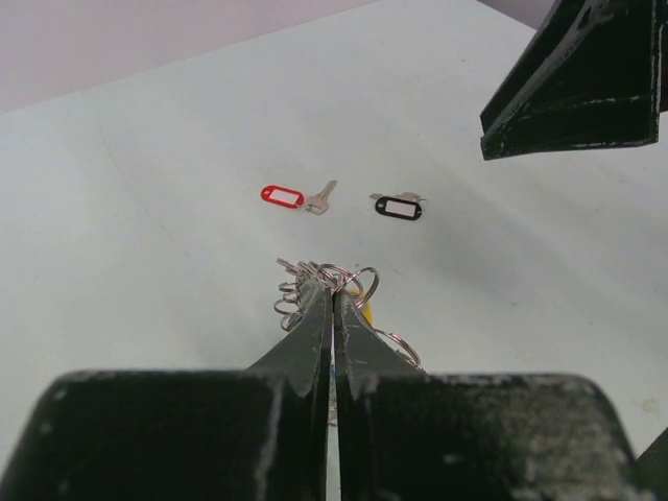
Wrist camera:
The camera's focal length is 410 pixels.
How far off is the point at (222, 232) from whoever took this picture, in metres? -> The depth is 0.410 m.
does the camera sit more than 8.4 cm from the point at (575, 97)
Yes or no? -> yes
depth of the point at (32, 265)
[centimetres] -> Maybe 38.4 cm.
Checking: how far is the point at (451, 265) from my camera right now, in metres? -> Around 0.387 m.
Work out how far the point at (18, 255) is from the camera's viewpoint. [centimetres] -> Looks like 39.1 cm.
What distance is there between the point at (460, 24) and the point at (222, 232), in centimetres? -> I get 56.0 cm.
